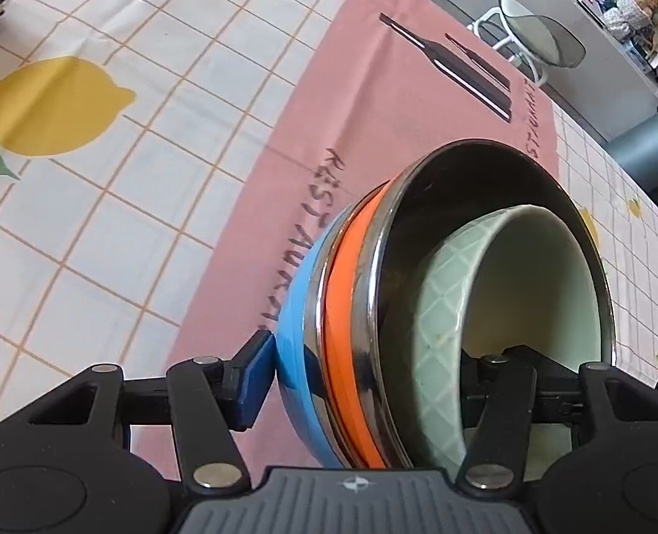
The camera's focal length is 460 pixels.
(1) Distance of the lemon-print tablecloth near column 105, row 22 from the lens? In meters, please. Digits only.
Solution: 0.256
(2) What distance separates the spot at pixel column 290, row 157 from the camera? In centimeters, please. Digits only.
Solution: 29.5
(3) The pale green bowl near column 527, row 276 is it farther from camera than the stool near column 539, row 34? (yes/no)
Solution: No.
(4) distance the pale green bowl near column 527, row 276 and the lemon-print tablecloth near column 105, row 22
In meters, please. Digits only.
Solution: 0.298
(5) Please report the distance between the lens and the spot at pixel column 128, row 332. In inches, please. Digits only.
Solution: 8.5
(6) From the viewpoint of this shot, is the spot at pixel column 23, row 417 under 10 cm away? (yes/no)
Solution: Yes.
